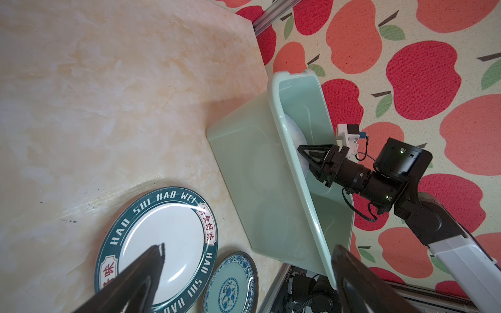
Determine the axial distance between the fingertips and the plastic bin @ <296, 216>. approximately 15.3 cm
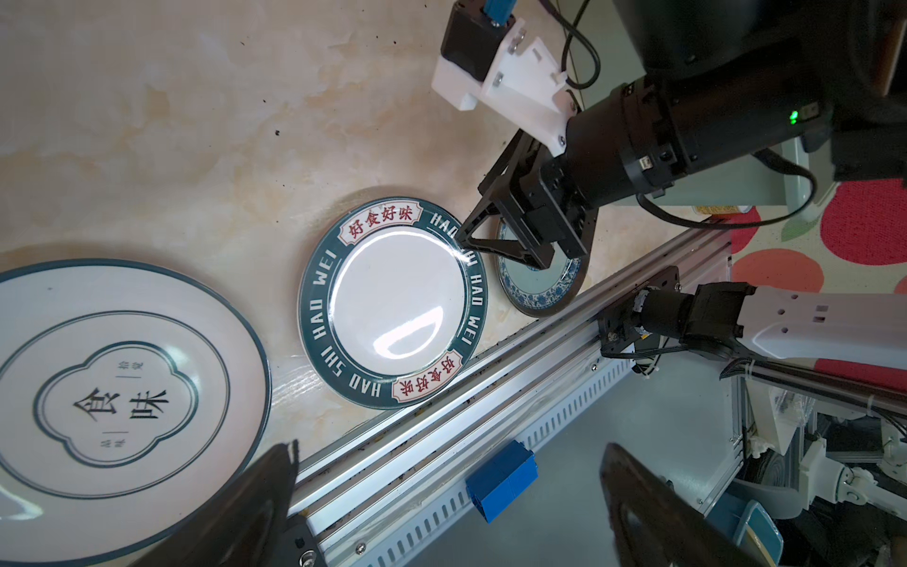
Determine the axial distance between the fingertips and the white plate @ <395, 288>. approximately 20.4 cm
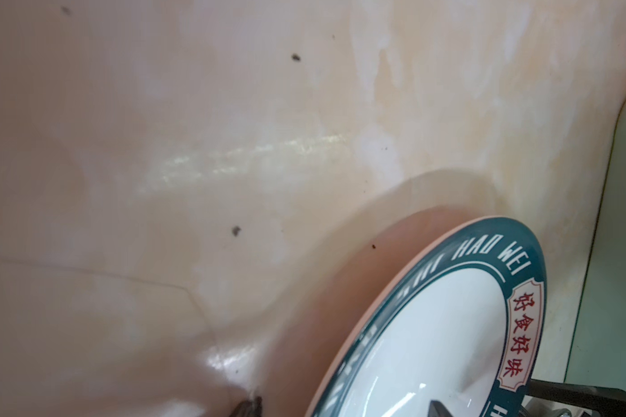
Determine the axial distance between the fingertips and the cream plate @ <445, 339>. approximately 5.0 cm
